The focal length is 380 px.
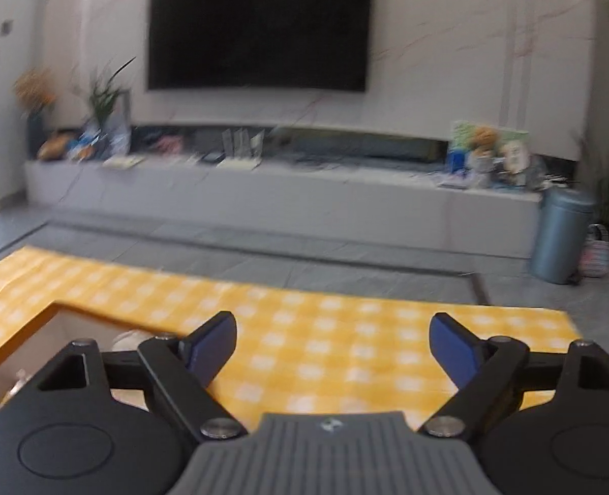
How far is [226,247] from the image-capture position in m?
1.675

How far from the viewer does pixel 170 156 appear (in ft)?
6.420

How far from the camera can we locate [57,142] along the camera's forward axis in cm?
192.1

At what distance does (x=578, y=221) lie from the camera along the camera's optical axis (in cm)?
127.4

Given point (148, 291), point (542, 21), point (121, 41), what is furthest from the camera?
point (121, 41)

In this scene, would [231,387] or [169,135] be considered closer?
[231,387]

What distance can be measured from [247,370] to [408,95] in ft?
5.177

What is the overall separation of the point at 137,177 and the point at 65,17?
4.267ft

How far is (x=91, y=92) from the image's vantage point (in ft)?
5.961

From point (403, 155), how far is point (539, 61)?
2.815 feet

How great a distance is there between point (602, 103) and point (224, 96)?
198.7cm

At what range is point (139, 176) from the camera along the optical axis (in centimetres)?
183.4

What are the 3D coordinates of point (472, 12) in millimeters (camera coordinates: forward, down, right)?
(1402, -1091, 766)

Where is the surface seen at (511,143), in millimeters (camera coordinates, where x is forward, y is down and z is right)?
(1586, -492, 984)

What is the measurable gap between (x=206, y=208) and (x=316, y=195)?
0.556 metres

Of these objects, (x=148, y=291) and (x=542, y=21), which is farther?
(x=542, y=21)

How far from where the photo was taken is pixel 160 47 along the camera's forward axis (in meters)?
1.672

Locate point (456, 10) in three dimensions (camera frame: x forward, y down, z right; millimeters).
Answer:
(1416, -1097, 690)

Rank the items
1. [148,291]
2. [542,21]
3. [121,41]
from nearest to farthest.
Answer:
[148,291]
[542,21]
[121,41]

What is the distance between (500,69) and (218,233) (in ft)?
5.159

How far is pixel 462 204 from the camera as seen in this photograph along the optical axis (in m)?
1.570

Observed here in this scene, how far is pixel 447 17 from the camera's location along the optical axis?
4.735 ft

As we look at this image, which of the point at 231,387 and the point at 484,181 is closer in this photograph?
the point at 231,387
